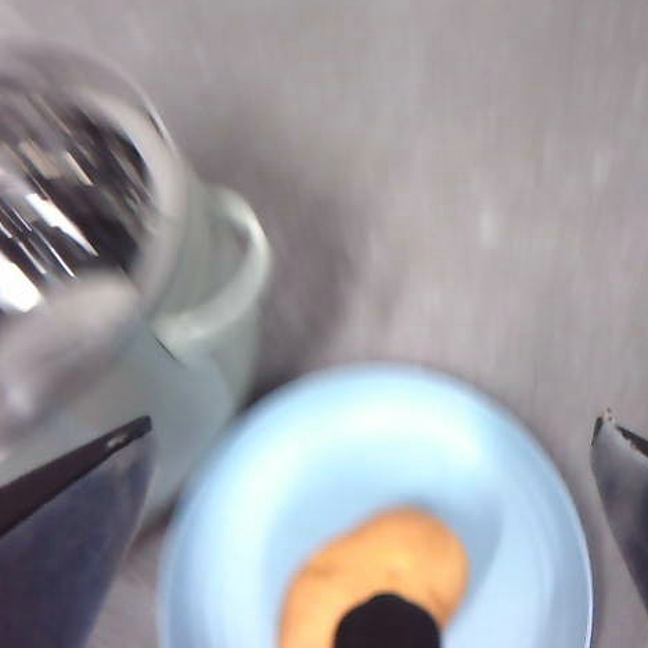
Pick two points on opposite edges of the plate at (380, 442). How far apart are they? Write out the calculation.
Physical size ≈ 19.2 cm
Edges: (180, 506), (575, 506)
Size in pixels = 575 − 180 = 395 px
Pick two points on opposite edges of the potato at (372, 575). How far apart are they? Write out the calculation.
Physical size ≈ 7.7 cm
Edges: (286, 593), (466, 557)
Size in pixels = √((466 − 286)² + (593 − 557)²) = 184 px
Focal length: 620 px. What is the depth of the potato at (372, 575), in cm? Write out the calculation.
Depth = focal length × physical size / size in pixels = 620 × 7.7 / 184 = 25.9 cm
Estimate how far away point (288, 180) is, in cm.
44.6
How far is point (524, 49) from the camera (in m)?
0.483
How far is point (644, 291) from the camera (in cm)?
36.9
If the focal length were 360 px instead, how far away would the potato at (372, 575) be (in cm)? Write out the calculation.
Depth = focal length × physical size / size in pixels = 360 × 7.7 / 184 = 15.1 cm
